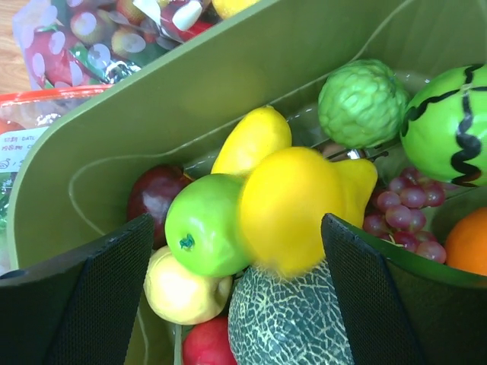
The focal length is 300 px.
### From the wrist camera's view, if the gripper slides right, is it moving away from or toward the orange fruit seen at 466,246?
toward

### Along the image's horizontal, which way should someone push the red fruit seen at 207,345 to move it toward the orange fruit seen at 466,246, right or left?
right

